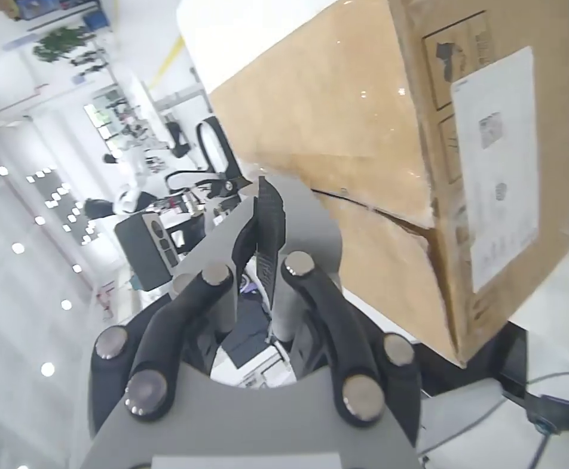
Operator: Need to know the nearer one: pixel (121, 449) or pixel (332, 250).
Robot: pixel (121, 449)
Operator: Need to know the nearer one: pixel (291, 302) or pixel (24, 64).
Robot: pixel (291, 302)
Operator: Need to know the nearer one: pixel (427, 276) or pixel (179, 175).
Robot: pixel (427, 276)
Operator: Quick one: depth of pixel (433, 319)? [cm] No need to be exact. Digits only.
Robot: 21
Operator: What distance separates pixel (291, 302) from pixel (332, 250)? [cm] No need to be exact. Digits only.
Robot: 2
